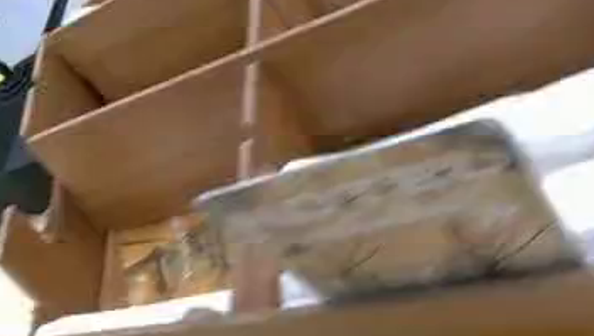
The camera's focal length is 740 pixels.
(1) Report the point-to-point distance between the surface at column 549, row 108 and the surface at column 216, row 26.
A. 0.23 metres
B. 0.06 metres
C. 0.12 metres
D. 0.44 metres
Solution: C. 0.12 metres
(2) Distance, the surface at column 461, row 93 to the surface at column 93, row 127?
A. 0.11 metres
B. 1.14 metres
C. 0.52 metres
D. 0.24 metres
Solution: A. 0.11 metres
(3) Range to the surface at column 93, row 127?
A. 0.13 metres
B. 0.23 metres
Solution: B. 0.23 metres
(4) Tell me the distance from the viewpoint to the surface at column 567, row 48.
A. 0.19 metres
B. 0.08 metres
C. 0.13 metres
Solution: A. 0.19 metres
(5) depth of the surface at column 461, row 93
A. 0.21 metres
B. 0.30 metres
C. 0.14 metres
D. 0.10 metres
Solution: A. 0.21 metres
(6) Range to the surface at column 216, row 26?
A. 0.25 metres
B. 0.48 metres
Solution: A. 0.25 metres
